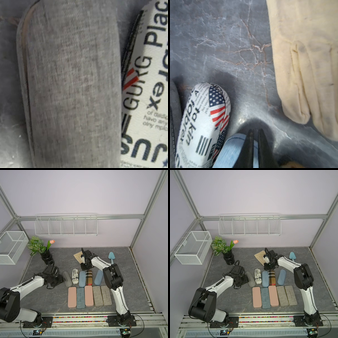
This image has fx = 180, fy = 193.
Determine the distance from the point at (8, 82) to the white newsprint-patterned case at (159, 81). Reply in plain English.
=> It's about 4.3 inches.
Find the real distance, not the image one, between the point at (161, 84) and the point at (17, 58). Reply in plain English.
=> About 4.2 inches.
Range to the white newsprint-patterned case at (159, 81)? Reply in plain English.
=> Maybe 6.1 inches.
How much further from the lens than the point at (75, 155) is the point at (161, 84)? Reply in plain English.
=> Something like 1.7 inches.
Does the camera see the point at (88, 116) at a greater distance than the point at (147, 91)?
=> Nope
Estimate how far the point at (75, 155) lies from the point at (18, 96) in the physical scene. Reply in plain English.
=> Around 2.0 inches, point to point.
